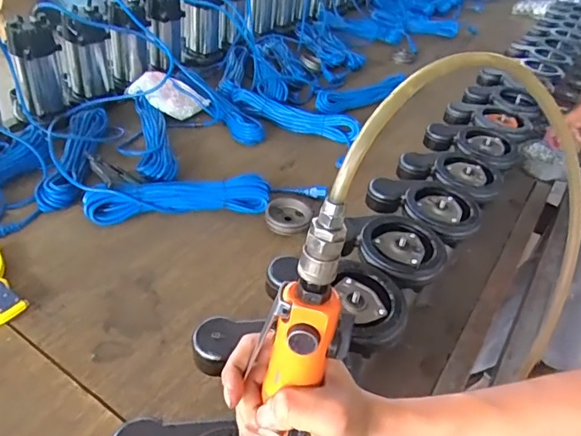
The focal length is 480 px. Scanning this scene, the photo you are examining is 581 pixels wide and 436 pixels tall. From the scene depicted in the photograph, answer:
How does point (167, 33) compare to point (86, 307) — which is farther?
point (167, 33)

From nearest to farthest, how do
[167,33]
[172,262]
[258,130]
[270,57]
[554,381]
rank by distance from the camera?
[554,381], [172,262], [258,130], [167,33], [270,57]

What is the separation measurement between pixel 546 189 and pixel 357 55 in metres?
0.732

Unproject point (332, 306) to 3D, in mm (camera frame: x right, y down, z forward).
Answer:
(25, 53, 287)

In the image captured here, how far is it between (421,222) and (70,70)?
3.167ft

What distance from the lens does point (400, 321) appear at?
0.545 metres

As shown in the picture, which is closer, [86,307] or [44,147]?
[86,307]

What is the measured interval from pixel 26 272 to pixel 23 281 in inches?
0.77

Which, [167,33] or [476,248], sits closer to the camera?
[476,248]

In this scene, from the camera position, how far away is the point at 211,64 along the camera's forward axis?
153.2 centimetres

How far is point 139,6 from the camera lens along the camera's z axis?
1254 mm

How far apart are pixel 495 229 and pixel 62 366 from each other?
0.868 metres

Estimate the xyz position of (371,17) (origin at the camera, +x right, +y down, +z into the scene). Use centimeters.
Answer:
(34.4, -85.0, 204.1)

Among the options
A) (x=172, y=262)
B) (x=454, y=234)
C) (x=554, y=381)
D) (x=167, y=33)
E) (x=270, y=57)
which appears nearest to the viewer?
(x=554, y=381)

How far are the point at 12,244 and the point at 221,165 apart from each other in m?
0.547

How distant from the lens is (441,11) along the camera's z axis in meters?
2.324

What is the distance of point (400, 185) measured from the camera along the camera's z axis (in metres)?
0.761

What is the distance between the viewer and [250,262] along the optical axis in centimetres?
87.7

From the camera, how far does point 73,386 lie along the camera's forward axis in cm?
64.3

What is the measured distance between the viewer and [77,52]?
1.164 m

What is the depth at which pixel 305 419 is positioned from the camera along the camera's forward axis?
29.5 cm

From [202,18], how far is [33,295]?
102.3 centimetres

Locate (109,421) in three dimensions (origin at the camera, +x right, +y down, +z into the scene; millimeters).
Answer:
(-230, 259, 611)
